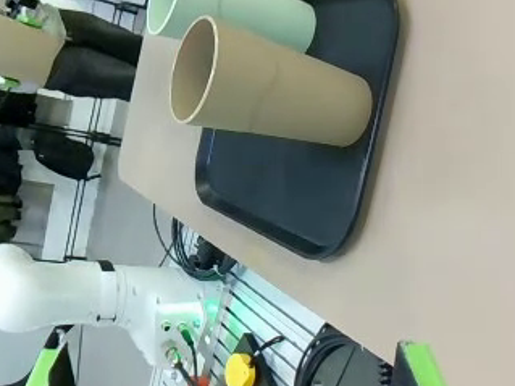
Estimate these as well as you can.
40 mm: is the tan cup at [236, 81] wider than that? Answer yes or no.
Yes.
Guess how far the black tray is from the lens. Answer in millimeters. Just the number.
591
Depth to the tan cup at [236, 81], please. Answer in millimeters. Just the number.
422
Can u tell how long the tan cup at [236, 81] is
Answer in millimeters. Just the number.
172
